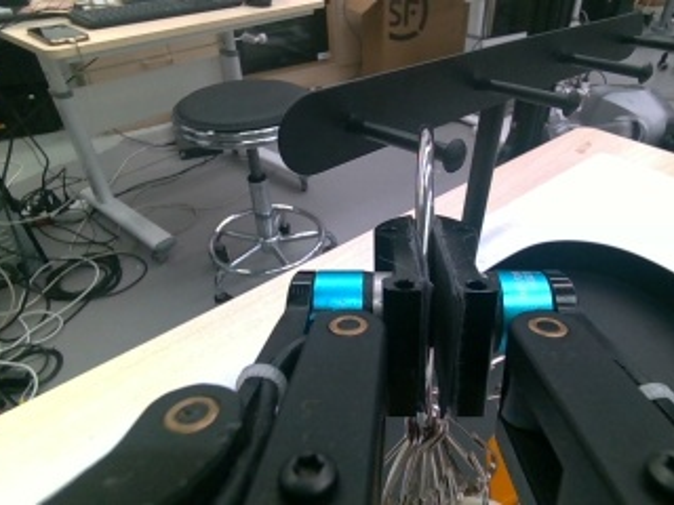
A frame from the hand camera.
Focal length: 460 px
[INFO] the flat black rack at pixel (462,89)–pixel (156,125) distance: 2.434 m
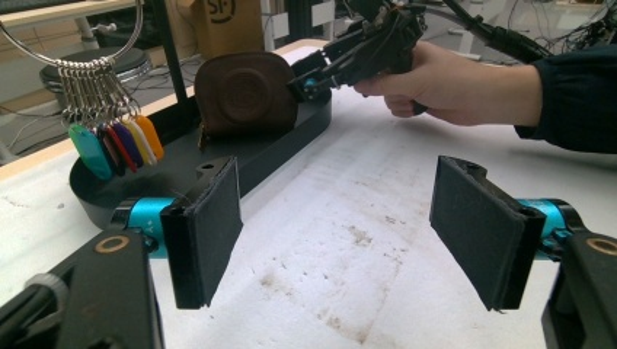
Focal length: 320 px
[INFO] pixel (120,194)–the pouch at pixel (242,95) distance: 0.148 m
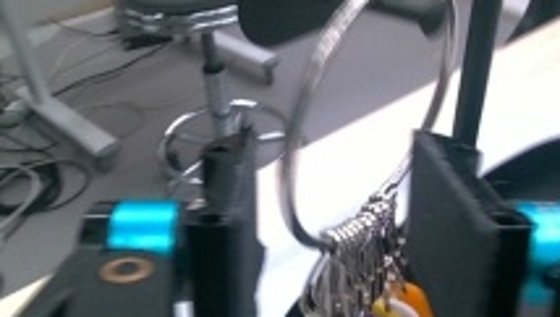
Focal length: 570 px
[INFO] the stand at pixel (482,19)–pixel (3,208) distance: 1.426 m
